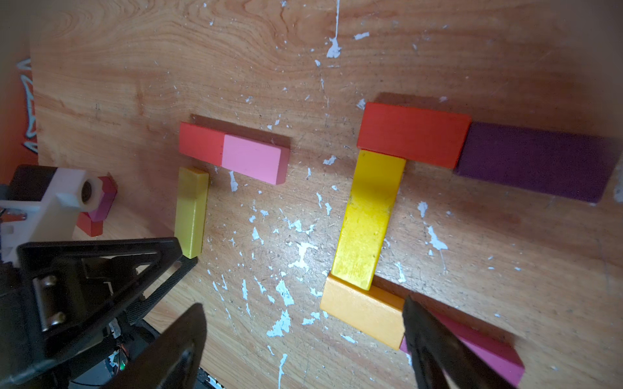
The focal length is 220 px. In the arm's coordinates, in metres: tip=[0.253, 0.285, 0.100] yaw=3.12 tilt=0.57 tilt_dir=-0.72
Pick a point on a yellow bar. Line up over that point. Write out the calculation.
Yellow bar: at (369, 218)
Going straight down, the gripper lands at: (349, 254)
Error right in the image ~ 0.012 m
Error up in the image ~ 0.026 m
Image right, in the arm's axes = (cos(yaw), sin(yaw)) = (cos(3.12), sin(3.12)) = (-1.000, 0.022)
Image up, in the arm's axes = (-sin(yaw), cos(yaw)) = (-0.022, -1.000)
Move = error right * image right + error up * image up = 0.012 * (-1.000, 0.022) + 0.026 * (-0.022, -1.000) = (-0.013, -0.026) m
New position = tip + move = (0.253, 0.285) + (-0.013, -0.026) = (0.240, 0.259) m
Distance to move = sqrt((-0.013)**2 + (-0.026)**2) = 0.029 m
Lined up before the move (within 0.02 m)? 0.029 >= 0.02, so no
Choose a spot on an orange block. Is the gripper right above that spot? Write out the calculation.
Orange block: at (362, 313)
Going straight down, the gripper lands at: (349, 254)
Error right in the image ~ 0.011 m
Error up in the image ~ -0.040 m
Image right, in the arm's axes = (cos(yaw), sin(yaw)) = (cos(3.12), sin(3.12)) = (-1.000, 0.022)
Image up, in the arm's axes = (-sin(yaw), cos(yaw)) = (-0.022, -1.000)
Move = error right * image right + error up * image up = 0.011 * (-1.000, 0.022) + (-0.040) * (-0.022, -1.000) = (-0.010, 0.040) m
New position = tip + move = (0.253, 0.285) + (-0.010, 0.040) = (0.243, 0.325) m
Distance to move = sqrt((-0.010)**2 + 0.040**2) = 0.041 m
Lined up (within 0.02 m)? 0.041 >= 0.02, so no
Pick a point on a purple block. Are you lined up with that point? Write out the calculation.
Purple block: at (535, 161)
Going straight down, the gripper lands at: (349, 254)
Error right in the image ~ 0.094 m
Error up in the image ~ 0.063 m
Image right, in the arm's axes = (cos(yaw), sin(yaw)) = (cos(3.12), sin(3.12)) = (-1.000, 0.022)
Image up, in the arm's axes = (-sin(yaw), cos(yaw)) = (-0.022, -1.000)
Move = error right * image right + error up * image up = 0.094 * (-1.000, 0.022) + 0.063 * (-0.022, -1.000) = (-0.095, -0.061) m
New position = tip + move = (0.253, 0.285) + (-0.095, -0.061) = (0.158, 0.224) m
Distance to move = sqrt((-0.095)**2 + (-0.061)**2) = 0.113 m
Lined up (within 0.02 m)? 0.113 >= 0.02, so no
